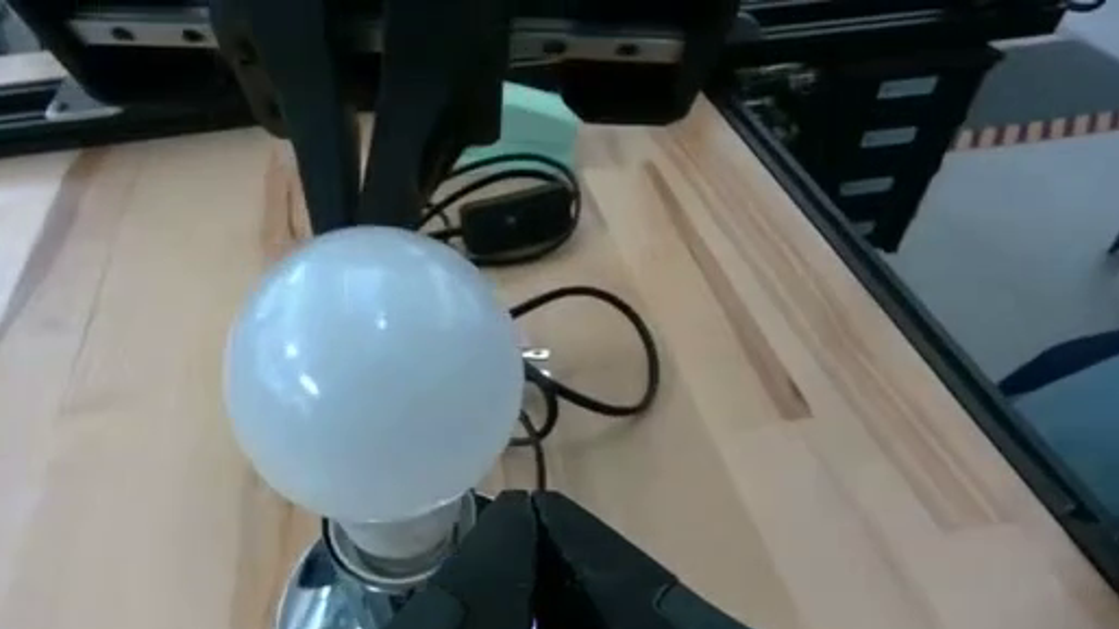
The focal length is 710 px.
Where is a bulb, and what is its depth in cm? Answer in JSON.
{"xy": [371, 349], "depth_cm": 11.4}
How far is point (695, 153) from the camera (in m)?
0.43
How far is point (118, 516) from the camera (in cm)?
27.4
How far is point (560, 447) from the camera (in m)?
0.29
